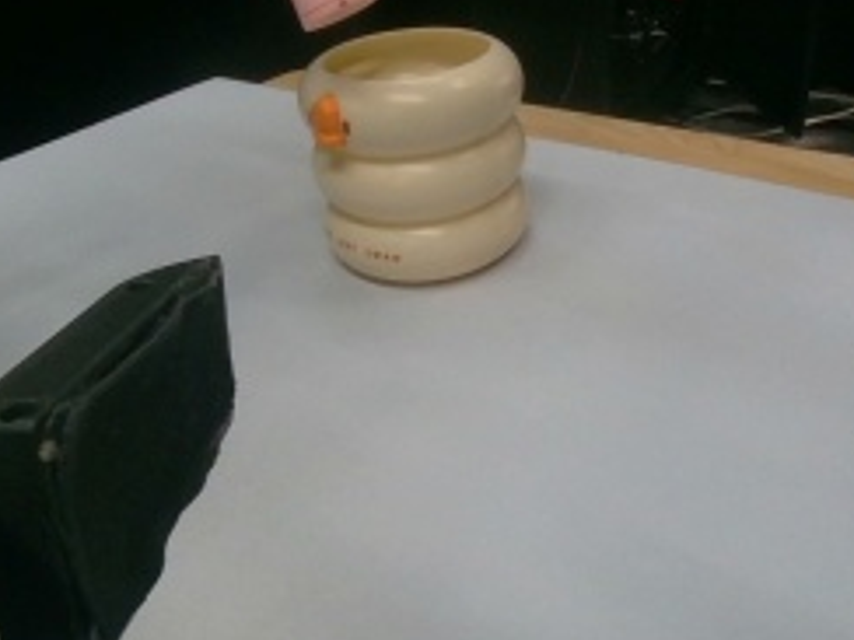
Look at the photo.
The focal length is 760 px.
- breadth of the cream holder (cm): 9.3
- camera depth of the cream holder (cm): 31.1
